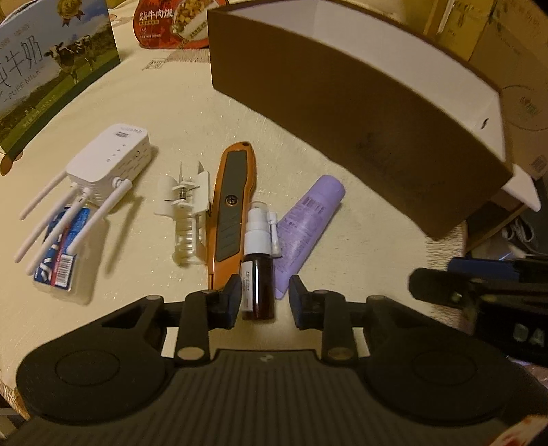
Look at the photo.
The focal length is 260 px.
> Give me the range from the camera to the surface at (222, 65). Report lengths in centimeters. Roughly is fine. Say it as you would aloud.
Twenty-seven centimetres.
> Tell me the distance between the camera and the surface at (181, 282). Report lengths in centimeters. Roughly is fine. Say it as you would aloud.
Twenty centimetres.
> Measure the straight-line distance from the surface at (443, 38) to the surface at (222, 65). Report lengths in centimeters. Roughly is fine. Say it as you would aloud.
Sixty-two centimetres.
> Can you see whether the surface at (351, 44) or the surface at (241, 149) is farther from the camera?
The surface at (351, 44).
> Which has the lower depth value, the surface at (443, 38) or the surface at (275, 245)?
The surface at (275, 245).
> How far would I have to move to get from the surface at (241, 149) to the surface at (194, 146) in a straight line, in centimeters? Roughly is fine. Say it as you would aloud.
Six centimetres.
